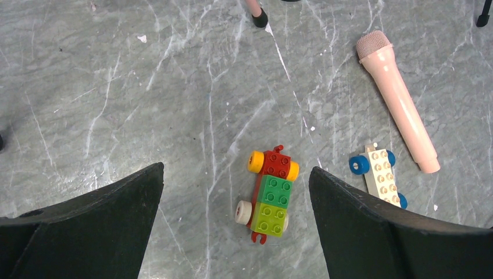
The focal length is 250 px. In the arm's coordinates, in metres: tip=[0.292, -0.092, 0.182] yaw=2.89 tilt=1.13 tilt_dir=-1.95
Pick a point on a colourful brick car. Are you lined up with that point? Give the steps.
Colourful brick car: pixel (262, 213)
Where the gripper would land if lowered vertically: (204, 185)
Gap right in the picture: about 0.059 m
Gap up in the picture: about -0.032 m
Picture right, in the arm's axes = (cos(yaw), sin(yaw)) = (cos(2.89), sin(2.89)) = (-0.969, 0.249)
Picture up, in the arm's axes = (-sin(yaw), cos(yaw)) = (-0.249, -0.969)
Move = gap right * picture right + gap up * picture up = 0.059 * (-0.969, 0.249) + (-0.032) * (-0.249, -0.969) = (-0.049, 0.046) m
Goal = tip + move = (0.292, -0.092) + (-0.049, 0.046) = (0.243, -0.046) m
Length of the move = sqrt((-0.049)^2 + 0.046^2) = 0.067 m
Lined up (within 0.02 m)? 0.067 >= 0.02, so no
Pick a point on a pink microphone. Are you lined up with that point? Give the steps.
Pink microphone: pixel (374, 46)
Where the gripper would land if lowered vertically: (204, 185)
Gap right in the picture: about 0.233 m
Gap up in the picture: about 0.205 m
Picture right, in the arm's axes = (cos(yaw), sin(yaw)) = (cos(2.89), sin(2.89)) = (-0.969, 0.249)
Picture up, in the arm's axes = (-sin(yaw), cos(yaw)) = (-0.249, -0.969)
Move = gap right * picture right + gap up * picture up = 0.233 * (-0.969, 0.249) + 0.205 * (-0.249, -0.969) = (-0.277, -0.141) m
Goal = tip + move = (0.292, -0.092) + (-0.277, -0.141) = (0.015, -0.233) m
Length of the move = sqrt((-0.277)^2 + (-0.141)^2) = 0.311 m
Lined up (within 0.02 m)? 0.311 >= 0.02, so no
